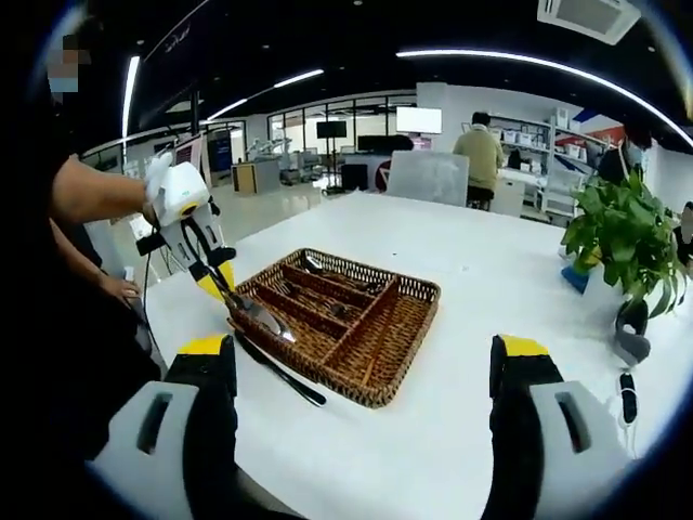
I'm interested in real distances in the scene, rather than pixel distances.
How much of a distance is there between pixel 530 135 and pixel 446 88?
7.403 ft

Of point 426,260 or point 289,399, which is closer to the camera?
point 289,399

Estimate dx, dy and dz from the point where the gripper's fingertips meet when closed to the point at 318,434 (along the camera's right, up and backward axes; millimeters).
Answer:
(-61, -189, -80)

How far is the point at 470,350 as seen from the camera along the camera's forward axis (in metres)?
0.322

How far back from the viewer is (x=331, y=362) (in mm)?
290

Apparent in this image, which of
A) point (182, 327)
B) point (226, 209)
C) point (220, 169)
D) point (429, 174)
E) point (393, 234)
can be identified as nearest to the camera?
point (182, 327)

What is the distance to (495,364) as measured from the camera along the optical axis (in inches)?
3.14

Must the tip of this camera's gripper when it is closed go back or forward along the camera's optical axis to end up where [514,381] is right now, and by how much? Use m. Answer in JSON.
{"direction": "back", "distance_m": 0.071}

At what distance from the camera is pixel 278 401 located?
0.250 metres

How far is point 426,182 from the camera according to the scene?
116.8 cm

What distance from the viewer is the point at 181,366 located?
62 millimetres

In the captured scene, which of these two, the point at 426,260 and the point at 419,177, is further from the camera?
the point at 419,177

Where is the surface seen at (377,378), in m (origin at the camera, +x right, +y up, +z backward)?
(0.027, -0.198, -0.287)

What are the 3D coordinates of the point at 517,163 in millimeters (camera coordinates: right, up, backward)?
(3586, 1769, -4076)

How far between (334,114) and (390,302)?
6.484 m

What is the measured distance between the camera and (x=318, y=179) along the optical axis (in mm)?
5519

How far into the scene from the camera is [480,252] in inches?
24.69

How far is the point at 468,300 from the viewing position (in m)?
0.439

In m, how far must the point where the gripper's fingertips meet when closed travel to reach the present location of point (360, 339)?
0.251

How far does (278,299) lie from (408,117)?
10.382 ft

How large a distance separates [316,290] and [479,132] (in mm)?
2236

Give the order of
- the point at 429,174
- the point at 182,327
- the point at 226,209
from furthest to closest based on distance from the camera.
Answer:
the point at 226,209 → the point at 429,174 → the point at 182,327

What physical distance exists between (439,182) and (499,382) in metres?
1.189

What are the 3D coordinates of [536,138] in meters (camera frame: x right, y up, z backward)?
(3.894, 2.257, -3.512)

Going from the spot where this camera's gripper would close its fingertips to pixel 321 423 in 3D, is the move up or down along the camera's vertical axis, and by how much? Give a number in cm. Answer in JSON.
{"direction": "down", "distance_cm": 18.1}

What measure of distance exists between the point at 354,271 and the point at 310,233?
13.34 inches

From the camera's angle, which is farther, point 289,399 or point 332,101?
point 332,101
